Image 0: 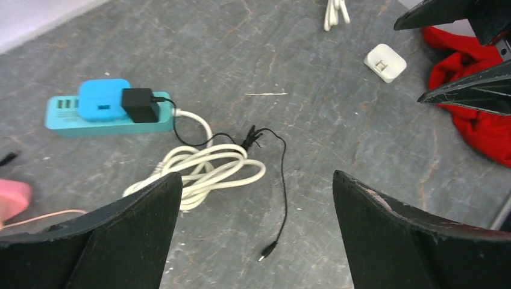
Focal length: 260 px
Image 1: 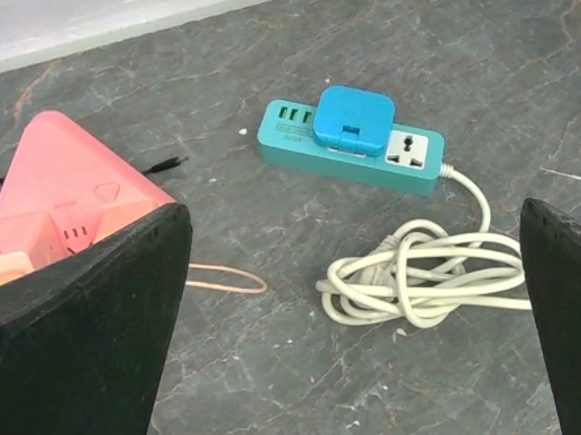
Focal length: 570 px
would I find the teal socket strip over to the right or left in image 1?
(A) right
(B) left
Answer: A
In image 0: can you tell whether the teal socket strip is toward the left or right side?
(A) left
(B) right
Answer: A
